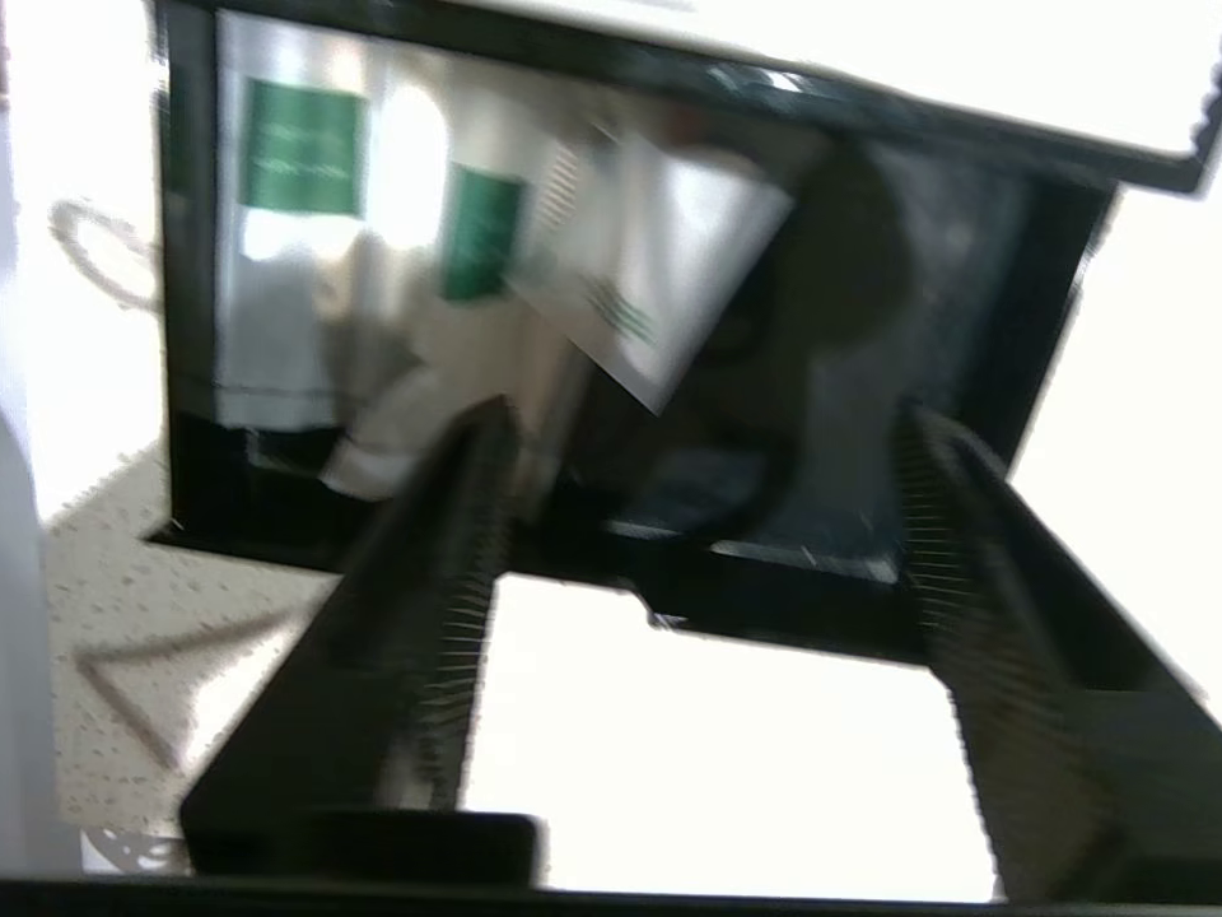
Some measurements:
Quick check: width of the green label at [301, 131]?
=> Around 2.5 centimetres
